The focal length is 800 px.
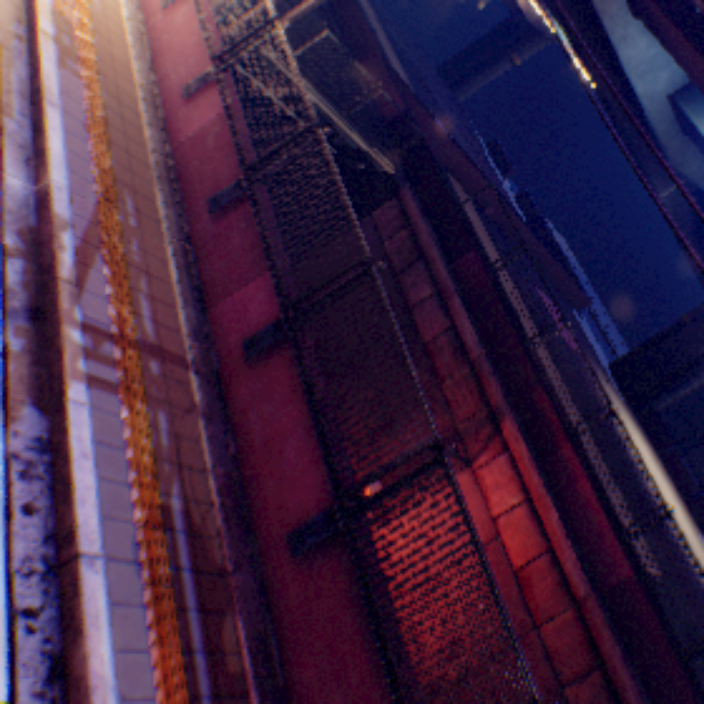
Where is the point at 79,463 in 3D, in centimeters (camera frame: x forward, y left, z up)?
(746, 211, -81)

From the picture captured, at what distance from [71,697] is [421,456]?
14249 mm

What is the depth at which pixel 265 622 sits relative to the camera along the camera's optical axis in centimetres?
829

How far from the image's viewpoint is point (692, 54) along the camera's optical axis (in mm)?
14241

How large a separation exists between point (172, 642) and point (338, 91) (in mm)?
16064

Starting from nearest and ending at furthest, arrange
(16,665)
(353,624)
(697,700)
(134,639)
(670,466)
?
(16,665) < (134,639) < (353,624) < (697,700) < (670,466)

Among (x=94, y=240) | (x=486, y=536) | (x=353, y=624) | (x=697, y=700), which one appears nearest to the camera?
(x=353, y=624)

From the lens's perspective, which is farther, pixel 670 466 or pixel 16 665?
pixel 670 466

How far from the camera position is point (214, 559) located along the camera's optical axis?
8238 mm

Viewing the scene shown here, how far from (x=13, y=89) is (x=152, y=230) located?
2.18 metres

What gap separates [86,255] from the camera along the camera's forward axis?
354 inches

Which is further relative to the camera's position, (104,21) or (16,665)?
(104,21)

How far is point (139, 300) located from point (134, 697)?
4.04 meters

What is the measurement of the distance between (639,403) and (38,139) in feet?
115

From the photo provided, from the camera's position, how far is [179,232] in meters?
10.8

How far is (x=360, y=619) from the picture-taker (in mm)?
7891

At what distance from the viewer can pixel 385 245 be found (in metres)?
23.0

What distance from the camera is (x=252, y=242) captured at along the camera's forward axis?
10323 millimetres

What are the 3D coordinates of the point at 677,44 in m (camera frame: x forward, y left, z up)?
(14.96, -6.70, 6.36)

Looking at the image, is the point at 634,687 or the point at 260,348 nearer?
the point at 260,348

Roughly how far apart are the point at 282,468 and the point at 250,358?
1.39m

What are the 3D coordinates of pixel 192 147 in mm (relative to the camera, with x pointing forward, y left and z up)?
(11657, 2161, 2952)

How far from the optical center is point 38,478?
7335 mm
